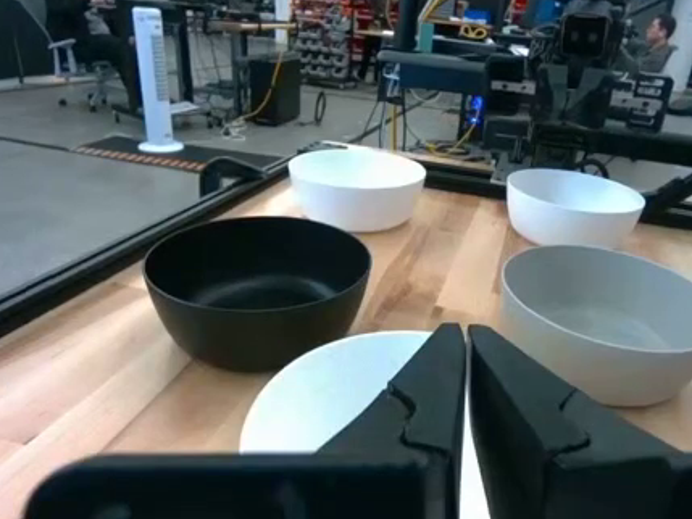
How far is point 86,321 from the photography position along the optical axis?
17.51 inches

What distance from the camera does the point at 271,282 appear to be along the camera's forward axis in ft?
1.579

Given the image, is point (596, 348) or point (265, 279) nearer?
point (596, 348)

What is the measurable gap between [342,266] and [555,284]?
0.198 meters

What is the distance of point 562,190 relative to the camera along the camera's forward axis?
67.2 centimetres

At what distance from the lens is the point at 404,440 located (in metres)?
0.060

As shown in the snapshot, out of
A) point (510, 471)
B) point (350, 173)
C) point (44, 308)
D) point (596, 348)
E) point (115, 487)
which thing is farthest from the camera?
point (350, 173)

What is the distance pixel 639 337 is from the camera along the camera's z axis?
1.389ft

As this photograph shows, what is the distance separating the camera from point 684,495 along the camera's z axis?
0.033 m

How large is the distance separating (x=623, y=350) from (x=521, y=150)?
51.5cm

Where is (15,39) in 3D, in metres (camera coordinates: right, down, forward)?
(-2.682, -1.807, 4.632)

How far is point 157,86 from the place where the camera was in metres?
3.503

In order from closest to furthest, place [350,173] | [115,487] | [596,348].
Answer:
[115,487], [596,348], [350,173]

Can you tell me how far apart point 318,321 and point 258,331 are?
3.9cm

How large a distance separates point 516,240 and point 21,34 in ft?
17.309

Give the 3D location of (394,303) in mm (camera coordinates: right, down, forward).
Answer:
(46, 41, 481)

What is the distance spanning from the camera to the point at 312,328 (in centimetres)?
36.1

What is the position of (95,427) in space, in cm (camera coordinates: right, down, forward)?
(-15.2, 10.4, 34.3)

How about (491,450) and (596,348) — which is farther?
(596,348)

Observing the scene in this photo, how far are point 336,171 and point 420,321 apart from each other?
32.8cm

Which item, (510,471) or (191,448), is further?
(191,448)

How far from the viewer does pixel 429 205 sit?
69.8cm

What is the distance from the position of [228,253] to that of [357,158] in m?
0.317
